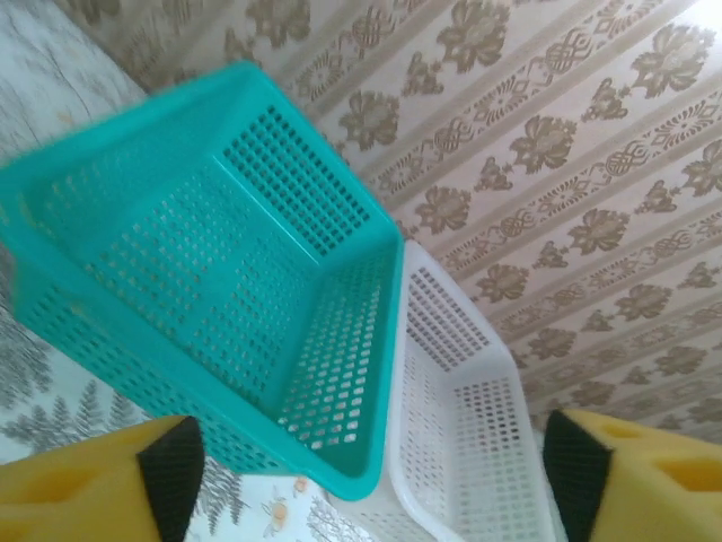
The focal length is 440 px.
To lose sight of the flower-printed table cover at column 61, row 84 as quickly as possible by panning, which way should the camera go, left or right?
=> right
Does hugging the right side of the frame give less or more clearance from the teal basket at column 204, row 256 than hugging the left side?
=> more
